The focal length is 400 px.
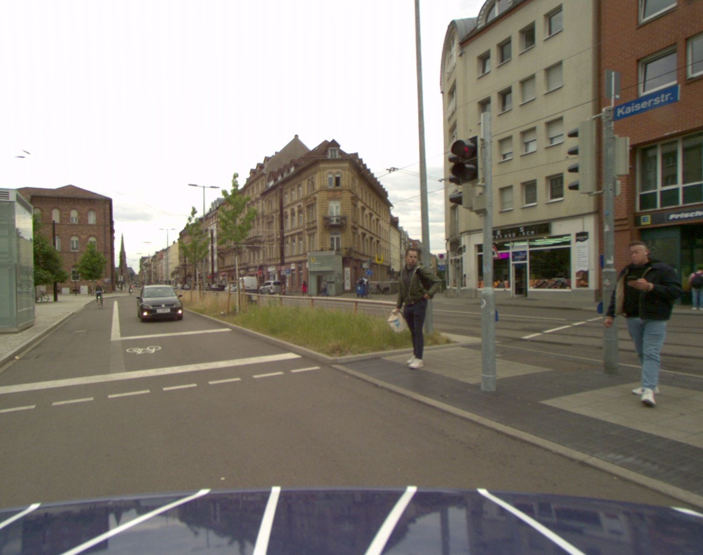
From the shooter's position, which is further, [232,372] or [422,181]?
[422,181]

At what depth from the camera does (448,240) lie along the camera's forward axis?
3421 centimetres

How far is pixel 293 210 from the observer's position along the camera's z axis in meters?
53.3

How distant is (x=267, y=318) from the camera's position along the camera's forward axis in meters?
11.8

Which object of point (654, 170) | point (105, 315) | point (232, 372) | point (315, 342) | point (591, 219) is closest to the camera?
point (232, 372)

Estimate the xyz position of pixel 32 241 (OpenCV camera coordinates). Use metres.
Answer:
(-27.78, -3.19, 30.45)

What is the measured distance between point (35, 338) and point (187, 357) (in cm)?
624

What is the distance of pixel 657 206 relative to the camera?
69.1 feet

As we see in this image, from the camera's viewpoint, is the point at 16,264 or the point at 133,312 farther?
the point at 133,312

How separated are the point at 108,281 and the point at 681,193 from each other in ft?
232

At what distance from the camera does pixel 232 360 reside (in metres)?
7.96

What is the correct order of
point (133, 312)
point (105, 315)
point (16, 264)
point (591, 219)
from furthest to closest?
point (591, 219), point (133, 312), point (105, 315), point (16, 264)

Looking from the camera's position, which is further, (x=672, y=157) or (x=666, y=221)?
(x=672, y=157)

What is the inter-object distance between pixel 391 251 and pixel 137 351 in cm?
7439

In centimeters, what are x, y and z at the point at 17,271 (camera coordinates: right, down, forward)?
(-1037, -22, 1074)

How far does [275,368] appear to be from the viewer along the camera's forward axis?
7240 millimetres

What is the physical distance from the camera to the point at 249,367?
24.2 ft

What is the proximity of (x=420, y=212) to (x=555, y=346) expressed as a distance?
4.43 meters

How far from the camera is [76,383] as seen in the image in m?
6.11

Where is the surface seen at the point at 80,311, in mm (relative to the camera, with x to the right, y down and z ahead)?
(-16683, 2083, 21887)

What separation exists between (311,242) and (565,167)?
30383 mm

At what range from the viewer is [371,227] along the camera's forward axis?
61.2 meters

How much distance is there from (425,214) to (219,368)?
204 inches
